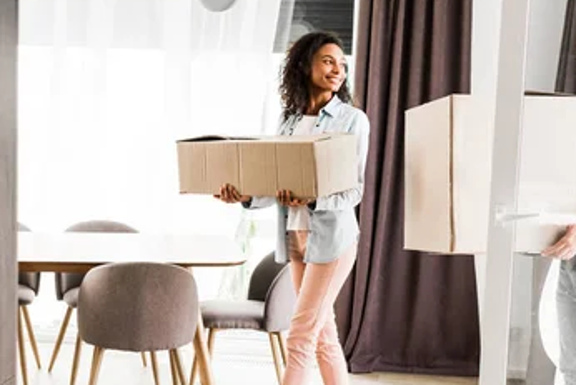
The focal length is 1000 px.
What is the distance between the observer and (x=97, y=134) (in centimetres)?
541

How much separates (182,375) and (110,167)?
1.83 m

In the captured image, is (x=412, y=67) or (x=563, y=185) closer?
(x=563, y=185)

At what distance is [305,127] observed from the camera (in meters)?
3.63

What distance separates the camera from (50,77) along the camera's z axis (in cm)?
540

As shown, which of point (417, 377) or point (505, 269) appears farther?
point (417, 377)

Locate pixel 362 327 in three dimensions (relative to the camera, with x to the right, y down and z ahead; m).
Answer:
(0.38, 0.69, 5.09)

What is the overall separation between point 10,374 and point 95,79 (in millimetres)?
3396

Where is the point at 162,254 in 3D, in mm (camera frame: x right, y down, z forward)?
(-515, 252, 4085)

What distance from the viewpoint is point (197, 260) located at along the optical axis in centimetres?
390

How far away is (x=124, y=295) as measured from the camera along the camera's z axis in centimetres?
360

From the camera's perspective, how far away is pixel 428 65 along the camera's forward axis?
505 cm

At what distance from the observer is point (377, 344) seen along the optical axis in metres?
5.09

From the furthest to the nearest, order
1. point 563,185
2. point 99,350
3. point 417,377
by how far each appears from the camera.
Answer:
point 417,377, point 99,350, point 563,185

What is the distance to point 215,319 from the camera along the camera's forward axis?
4042 millimetres

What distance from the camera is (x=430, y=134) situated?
3.15 meters

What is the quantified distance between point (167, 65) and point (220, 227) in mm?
910

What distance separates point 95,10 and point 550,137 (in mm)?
3270

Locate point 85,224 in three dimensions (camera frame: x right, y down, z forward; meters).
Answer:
(-0.97, 0.15, 4.80)

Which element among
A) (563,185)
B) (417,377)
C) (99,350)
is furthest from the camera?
(417,377)

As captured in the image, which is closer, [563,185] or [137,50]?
[563,185]

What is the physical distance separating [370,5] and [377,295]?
1460 millimetres

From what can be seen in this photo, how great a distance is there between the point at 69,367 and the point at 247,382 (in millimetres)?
885
